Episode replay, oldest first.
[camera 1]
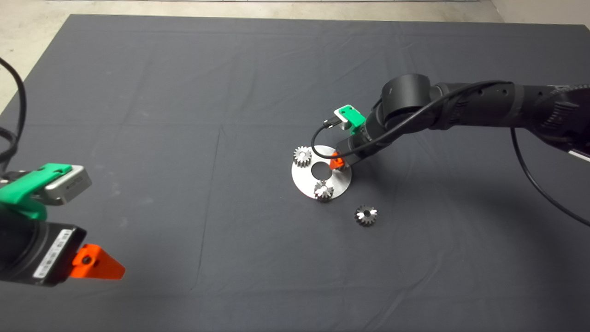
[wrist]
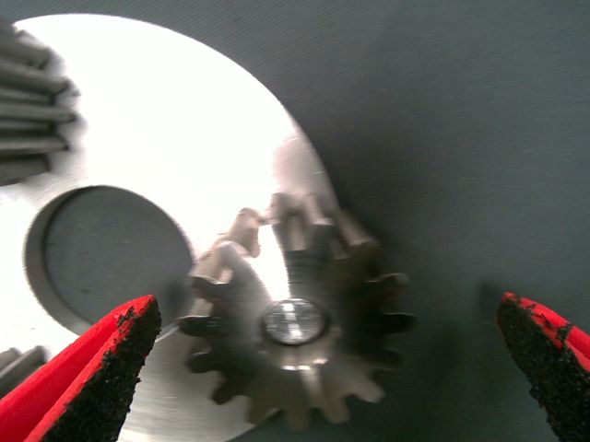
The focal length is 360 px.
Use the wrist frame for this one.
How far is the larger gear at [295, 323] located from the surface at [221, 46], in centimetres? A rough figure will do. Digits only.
8
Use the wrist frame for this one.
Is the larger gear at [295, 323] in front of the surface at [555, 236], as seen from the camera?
Yes
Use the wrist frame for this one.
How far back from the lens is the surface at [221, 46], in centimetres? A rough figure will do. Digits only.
10
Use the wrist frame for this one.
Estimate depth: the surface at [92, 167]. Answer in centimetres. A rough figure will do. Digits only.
10
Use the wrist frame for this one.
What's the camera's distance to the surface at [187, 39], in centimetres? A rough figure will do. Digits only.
9
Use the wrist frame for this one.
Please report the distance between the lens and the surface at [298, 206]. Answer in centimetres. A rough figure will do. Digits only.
9
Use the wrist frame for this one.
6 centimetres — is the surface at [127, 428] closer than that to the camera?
No
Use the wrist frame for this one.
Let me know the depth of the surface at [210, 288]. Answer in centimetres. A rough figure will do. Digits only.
8
